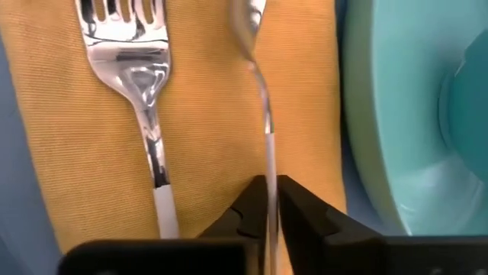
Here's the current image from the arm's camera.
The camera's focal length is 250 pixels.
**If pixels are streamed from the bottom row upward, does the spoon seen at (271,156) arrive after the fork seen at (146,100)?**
no

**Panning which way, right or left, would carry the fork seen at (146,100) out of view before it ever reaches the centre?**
right

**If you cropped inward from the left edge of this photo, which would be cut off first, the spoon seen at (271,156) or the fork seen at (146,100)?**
the fork

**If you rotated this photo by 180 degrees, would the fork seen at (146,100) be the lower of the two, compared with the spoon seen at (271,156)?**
yes

